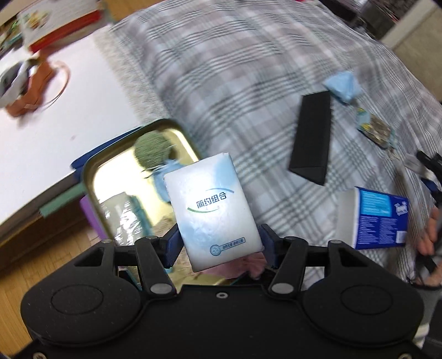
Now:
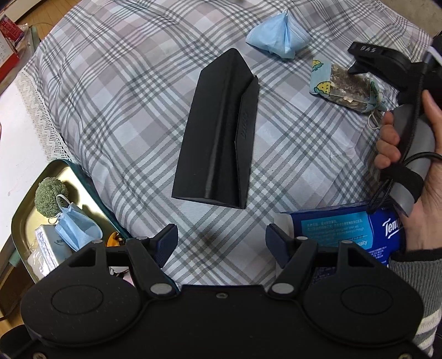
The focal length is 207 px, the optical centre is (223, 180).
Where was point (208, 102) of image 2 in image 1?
[317, 118]
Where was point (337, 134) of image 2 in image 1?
[369, 157]
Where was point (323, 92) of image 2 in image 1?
[365, 129]
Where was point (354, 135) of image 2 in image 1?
[377, 160]
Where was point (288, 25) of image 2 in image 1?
[352, 81]
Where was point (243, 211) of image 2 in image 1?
[322, 187]
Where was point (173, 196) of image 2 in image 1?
[288, 168]
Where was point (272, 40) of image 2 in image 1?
[342, 89]
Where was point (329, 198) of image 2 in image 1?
hidden
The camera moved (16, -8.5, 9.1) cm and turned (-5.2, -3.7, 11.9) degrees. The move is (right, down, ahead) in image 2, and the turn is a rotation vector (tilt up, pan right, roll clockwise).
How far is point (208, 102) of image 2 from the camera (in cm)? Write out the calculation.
Same point in image 1: (317, 118)
Lens distortion: too large to triangulate
Depth ≈ 19.1 cm
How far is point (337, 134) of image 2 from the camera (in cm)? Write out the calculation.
Same point in image 1: (369, 157)
Lens distortion: too large to triangulate
Depth ≈ 23.0 cm
